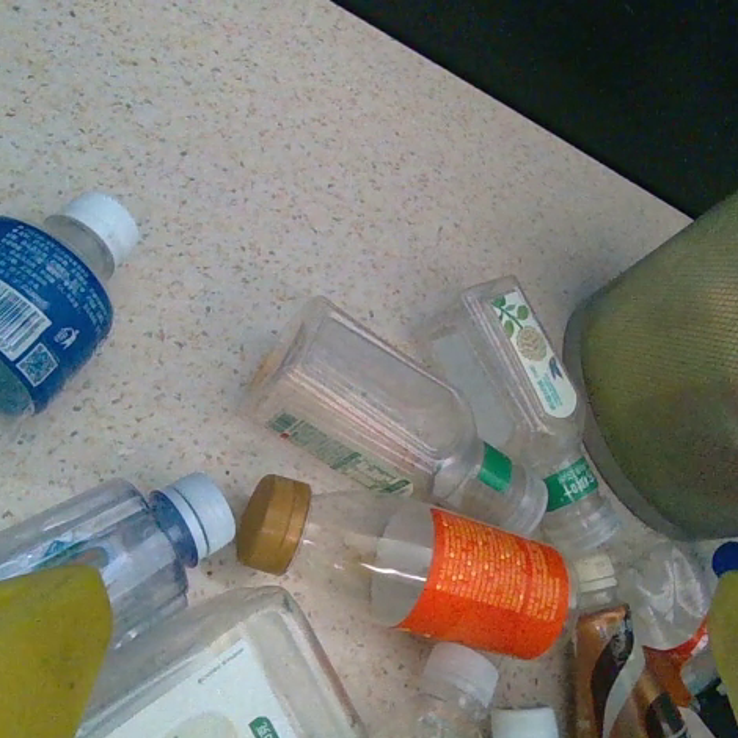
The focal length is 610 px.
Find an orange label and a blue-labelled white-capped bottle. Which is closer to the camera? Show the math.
Orange label: pixel (495, 595), depth: about 26.8 cm
Blue-labelled white-capped bottle: pixel (2, 305), depth: about 20.1 cm
Depths: 20.1 < 26.8
Closer: blue-labelled white-capped bottle
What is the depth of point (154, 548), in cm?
21.1
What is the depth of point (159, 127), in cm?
33.6
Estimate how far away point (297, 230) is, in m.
0.363
